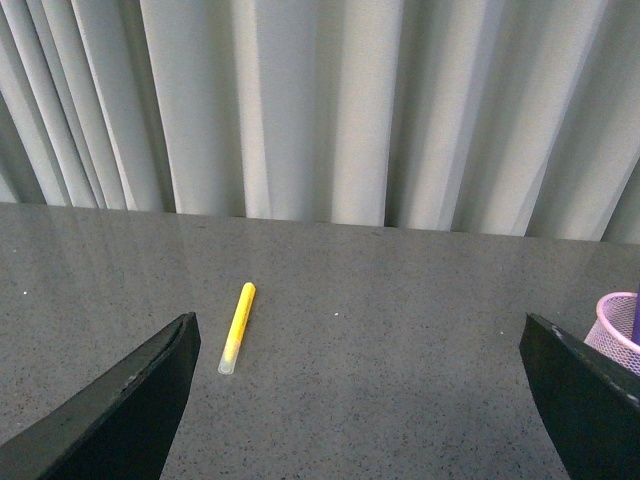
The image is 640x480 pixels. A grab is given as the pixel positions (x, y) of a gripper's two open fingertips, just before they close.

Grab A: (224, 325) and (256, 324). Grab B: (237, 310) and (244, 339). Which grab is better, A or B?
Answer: A

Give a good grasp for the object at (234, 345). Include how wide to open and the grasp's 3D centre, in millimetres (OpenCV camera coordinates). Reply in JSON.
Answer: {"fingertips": [[225, 323], [255, 325]], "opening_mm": 35, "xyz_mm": [-90, 89, 454]}

